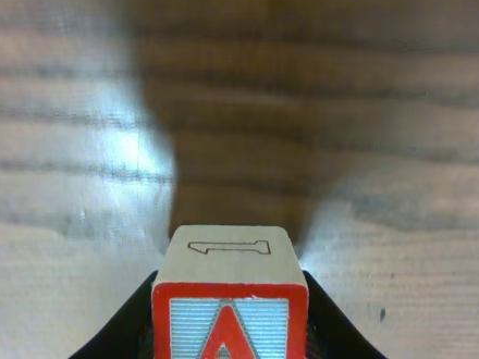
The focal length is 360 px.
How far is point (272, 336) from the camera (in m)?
0.069
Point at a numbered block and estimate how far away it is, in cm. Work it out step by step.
Pixel: (230, 293)
Edge pixels: (152, 292), (307, 292)
Span in pixels = 307 - 152 = 155 px
Real span ~ 3.0 cm
Depth = focal length * real span / span in pixels = 360 * 3.0 / 155 = 7.0 cm
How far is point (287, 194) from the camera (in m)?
0.088
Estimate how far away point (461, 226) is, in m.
0.091
